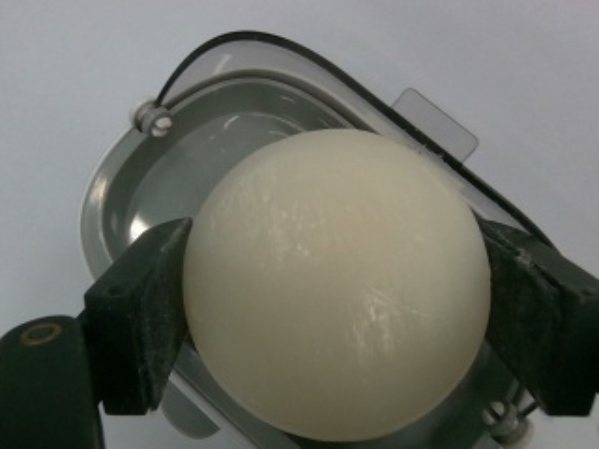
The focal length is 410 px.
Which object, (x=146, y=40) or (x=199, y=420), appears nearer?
(x=199, y=420)

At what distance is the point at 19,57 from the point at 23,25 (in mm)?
14

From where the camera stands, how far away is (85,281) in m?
0.155

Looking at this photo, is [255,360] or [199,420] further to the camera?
[199,420]

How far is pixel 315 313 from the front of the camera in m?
0.076

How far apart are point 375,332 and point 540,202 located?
0.107m

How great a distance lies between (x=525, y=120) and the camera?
0.500ft

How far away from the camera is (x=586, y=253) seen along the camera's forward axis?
145 millimetres

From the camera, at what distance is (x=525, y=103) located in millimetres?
153

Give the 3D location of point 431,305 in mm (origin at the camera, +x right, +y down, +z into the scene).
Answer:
(25, 15, 77)

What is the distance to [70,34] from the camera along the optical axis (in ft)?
0.552

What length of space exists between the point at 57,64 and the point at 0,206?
0.063 m

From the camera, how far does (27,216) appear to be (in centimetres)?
16.0

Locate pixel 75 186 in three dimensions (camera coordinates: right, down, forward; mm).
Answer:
(-89, -15, 160)

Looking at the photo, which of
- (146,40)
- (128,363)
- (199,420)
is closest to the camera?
(128,363)

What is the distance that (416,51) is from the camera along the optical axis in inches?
6.22

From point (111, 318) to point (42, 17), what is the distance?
0.167m

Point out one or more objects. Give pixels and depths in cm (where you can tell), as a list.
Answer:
- cream-white ball [336,281]: 7.6 cm
- open clear container [126,188]
